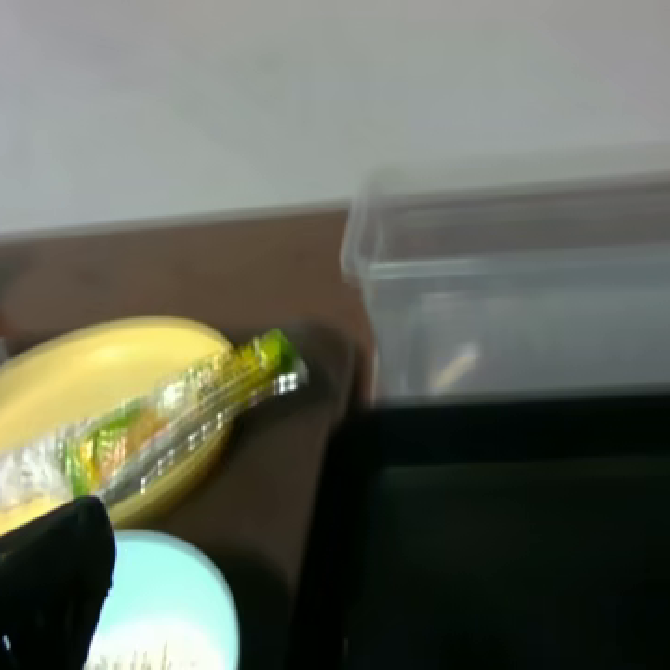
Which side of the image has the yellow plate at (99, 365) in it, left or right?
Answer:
Left
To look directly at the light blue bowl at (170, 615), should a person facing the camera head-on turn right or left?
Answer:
Right
